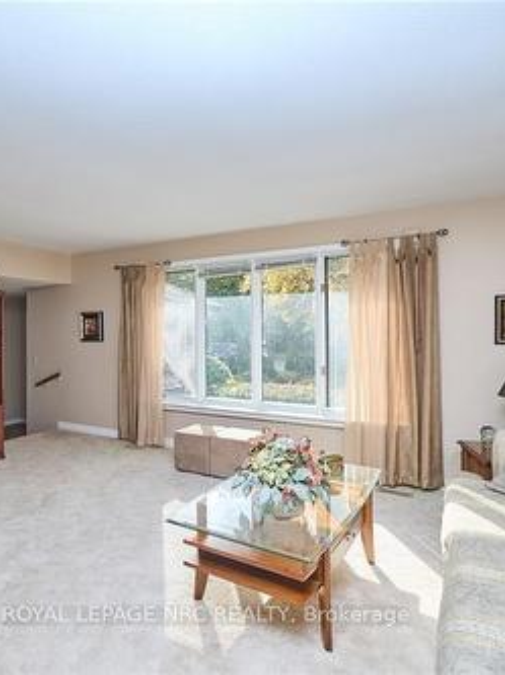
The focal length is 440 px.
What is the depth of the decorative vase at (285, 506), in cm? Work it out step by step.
Edges: (271, 507), (304, 507)
True size ≈ 16.0 cm
Size in the image = 304 - 271 = 33 px
Distance = focal length · true size / size in the image = 440 · 16.0 / 33 = 213.3 cm
